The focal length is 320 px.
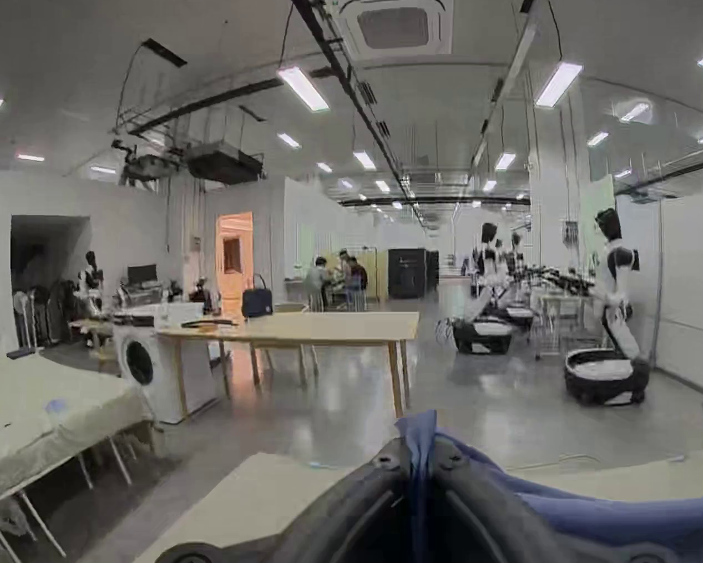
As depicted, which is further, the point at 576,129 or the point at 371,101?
the point at 371,101

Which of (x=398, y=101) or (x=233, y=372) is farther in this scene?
(x=398, y=101)

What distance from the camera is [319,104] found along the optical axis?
4186 millimetres

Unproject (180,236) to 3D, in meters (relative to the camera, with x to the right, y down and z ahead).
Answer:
(-4.105, -1.088, 6.911)

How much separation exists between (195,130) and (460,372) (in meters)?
7.551

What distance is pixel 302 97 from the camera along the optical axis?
3942 mm

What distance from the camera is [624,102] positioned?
15.033 feet

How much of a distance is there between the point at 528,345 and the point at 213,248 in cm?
716.7

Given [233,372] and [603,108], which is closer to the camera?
[233,372]

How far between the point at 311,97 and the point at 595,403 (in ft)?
15.762

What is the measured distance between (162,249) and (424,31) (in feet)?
23.198

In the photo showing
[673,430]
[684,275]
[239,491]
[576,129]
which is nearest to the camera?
[239,491]

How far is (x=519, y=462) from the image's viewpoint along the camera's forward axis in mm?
1393

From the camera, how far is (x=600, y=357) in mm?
1929

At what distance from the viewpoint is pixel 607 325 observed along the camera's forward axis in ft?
6.104

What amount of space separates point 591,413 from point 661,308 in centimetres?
154.1

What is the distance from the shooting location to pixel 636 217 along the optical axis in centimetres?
246.4

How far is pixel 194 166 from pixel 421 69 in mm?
5030

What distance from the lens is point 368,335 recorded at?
169.3 cm

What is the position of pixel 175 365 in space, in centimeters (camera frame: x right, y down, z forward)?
(-135.0, 58.7, 212.5)

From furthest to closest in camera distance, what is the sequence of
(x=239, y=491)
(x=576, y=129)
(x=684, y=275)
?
1. (x=576, y=129)
2. (x=684, y=275)
3. (x=239, y=491)

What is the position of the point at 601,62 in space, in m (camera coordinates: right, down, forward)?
(4.368, -4.375, 3.703)

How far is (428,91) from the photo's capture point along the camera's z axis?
20.357ft
